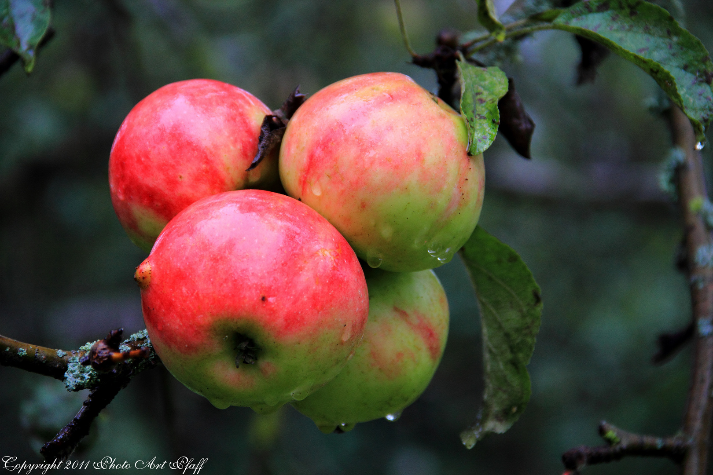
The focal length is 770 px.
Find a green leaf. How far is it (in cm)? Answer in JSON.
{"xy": [501, 330], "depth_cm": 30.7}
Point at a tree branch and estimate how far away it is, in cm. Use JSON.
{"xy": [624, 448], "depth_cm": 28.4}
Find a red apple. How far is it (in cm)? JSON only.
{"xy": [253, 299], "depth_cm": 21.5}
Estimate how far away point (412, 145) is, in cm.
24.2
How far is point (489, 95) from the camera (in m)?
0.256
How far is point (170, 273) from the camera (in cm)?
22.1
